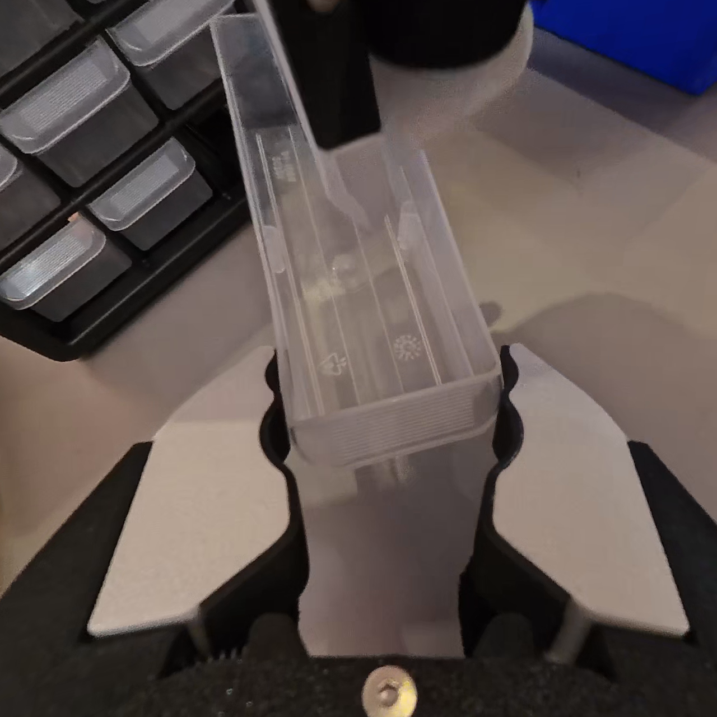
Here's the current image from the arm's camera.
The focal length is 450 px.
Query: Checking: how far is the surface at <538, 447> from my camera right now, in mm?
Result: about 85 mm
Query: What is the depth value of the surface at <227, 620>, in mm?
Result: about 64 mm
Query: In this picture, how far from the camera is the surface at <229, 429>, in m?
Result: about 0.095 m
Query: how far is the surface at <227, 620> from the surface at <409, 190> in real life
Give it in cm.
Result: about 13.4 cm
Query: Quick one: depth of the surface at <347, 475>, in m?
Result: about 0.199 m
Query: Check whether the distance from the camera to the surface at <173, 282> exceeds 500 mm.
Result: no
